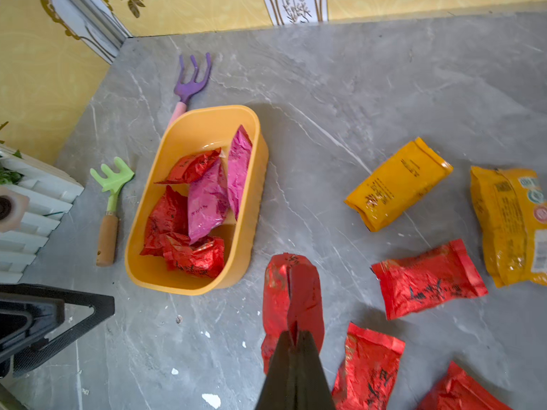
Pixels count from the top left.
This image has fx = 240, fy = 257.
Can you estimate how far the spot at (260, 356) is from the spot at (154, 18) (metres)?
approx 0.719 metres
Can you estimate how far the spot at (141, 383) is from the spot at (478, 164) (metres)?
approx 0.503 metres
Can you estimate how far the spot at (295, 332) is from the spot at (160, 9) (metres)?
approx 0.723 metres
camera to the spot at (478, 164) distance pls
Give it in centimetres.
Depth: 27.2 centimetres.
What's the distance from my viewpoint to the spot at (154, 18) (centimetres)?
The camera is 60.0 centimetres from the spot at (154, 18).
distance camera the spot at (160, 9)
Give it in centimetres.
57.4 centimetres from the camera.
